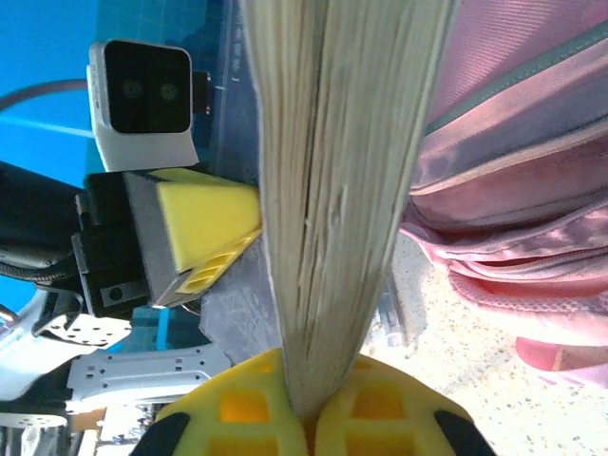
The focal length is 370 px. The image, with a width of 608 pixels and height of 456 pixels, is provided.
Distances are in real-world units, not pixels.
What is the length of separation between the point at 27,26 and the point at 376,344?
2.392ft

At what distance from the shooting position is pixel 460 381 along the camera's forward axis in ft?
1.060

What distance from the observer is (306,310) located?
6.6 cm

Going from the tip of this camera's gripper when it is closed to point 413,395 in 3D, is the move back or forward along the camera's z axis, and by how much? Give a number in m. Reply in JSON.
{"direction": "back", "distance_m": 0.026}

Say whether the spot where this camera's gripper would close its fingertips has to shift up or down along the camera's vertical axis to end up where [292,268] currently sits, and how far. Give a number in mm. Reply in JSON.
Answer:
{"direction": "up", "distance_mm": 28}

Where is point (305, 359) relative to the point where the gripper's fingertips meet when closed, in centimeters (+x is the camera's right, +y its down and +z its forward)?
(-0.1, -1.1, -2.4)

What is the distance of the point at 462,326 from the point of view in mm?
329

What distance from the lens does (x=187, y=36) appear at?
0.684 meters

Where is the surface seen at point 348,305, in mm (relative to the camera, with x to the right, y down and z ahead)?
(8, 13, 66)

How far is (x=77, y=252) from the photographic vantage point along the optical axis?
165mm

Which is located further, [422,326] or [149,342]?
[149,342]

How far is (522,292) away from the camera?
22.5cm

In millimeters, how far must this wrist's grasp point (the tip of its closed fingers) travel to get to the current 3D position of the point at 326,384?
25

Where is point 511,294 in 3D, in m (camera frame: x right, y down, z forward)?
(0.129, 0.039, 0.230)

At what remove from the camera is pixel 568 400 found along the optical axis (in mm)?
239

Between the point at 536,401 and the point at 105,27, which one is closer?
the point at 536,401

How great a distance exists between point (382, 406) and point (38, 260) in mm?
224

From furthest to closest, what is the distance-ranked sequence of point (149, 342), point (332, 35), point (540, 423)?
point (149, 342)
point (540, 423)
point (332, 35)

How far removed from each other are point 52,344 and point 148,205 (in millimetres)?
232

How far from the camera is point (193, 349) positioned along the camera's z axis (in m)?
0.485

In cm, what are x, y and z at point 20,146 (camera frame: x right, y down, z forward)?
(-47.0, -14.0, 60.7)

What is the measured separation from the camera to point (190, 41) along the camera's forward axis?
0.686 meters

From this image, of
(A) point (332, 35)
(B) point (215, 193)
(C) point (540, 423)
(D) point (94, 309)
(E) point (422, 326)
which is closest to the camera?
(A) point (332, 35)

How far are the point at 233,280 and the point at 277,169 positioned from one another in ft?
0.363

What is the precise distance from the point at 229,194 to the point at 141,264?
74 millimetres

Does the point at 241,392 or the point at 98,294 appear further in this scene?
the point at 98,294

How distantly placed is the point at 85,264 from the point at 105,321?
4.65 inches
